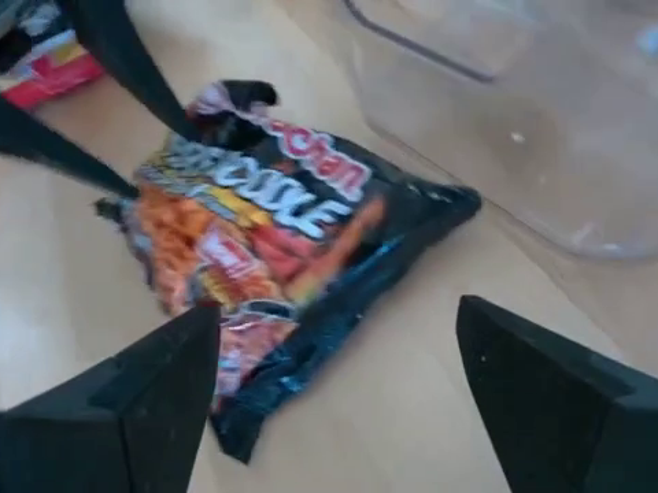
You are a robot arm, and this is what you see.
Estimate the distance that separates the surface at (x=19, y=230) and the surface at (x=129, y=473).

Somewhere around 262 mm.

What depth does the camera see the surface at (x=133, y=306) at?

That's 205 mm.

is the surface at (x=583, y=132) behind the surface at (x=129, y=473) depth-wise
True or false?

True

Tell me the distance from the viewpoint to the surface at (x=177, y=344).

It's 77 mm away.

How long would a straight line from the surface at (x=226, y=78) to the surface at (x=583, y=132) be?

Best guess: 190 mm.

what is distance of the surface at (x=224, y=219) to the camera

It's roughly 162 mm from the lens.

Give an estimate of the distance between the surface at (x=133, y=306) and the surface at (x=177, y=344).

About 144 mm, straight-line.

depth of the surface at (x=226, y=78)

About 265 mm from the camera.

